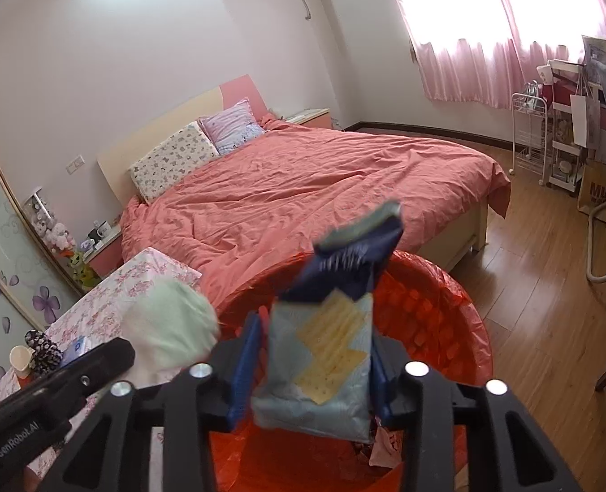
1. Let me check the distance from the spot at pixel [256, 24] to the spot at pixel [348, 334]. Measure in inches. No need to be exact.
112 inches or so.
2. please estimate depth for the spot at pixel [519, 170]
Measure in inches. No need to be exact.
Around 57 inches.
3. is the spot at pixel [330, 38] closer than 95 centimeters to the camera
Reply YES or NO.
NO.
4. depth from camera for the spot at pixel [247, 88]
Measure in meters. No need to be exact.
It's 2.11 meters away.
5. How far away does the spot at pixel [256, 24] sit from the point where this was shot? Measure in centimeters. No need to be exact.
It's roughly 194 centimeters from the lens.
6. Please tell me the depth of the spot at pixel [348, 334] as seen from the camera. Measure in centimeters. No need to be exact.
Maybe 9 centimeters.
